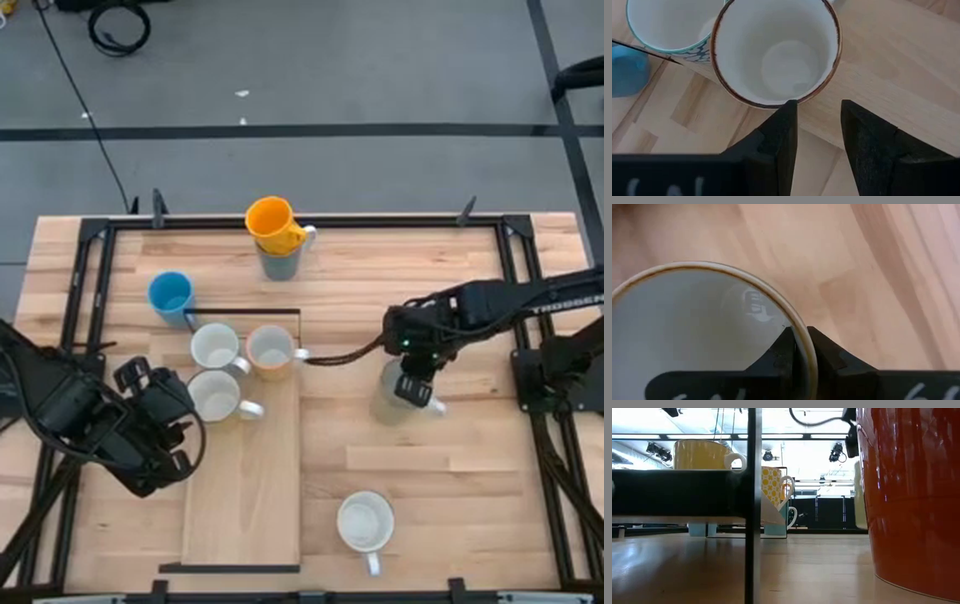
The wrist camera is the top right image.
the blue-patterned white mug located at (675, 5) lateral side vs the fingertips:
left
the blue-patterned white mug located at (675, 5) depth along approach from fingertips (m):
0.137
